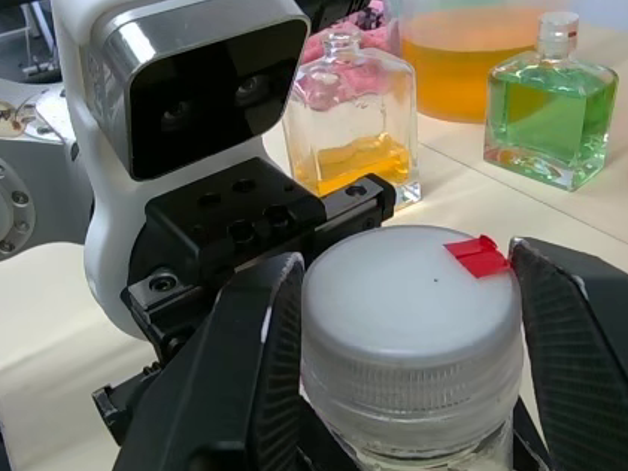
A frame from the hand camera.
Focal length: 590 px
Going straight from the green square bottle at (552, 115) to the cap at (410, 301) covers 38.6 centimetres.
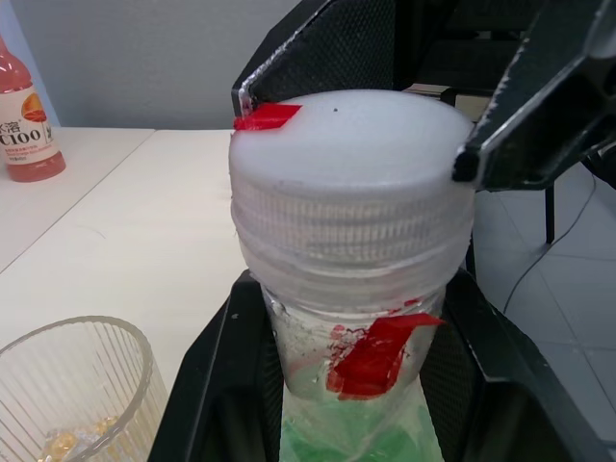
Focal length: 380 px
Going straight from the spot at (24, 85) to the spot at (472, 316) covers 55.9 centimetres.
